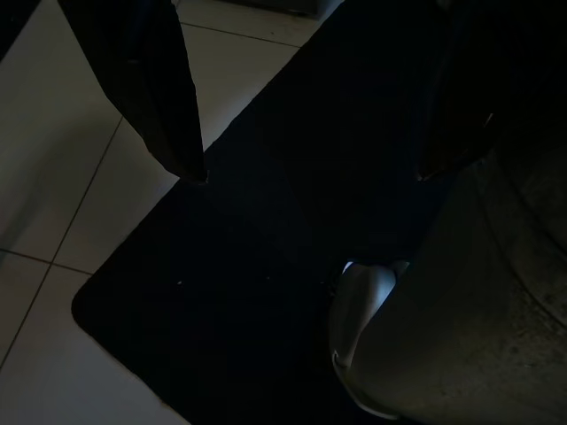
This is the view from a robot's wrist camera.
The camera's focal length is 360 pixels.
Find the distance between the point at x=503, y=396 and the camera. 4.4 inches
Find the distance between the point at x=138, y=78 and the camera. 2.8 inches
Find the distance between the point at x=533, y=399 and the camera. 4.1 inches
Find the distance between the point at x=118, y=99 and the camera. 3.0 inches
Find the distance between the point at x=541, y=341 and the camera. 3.7 inches
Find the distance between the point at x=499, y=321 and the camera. 4.0 inches
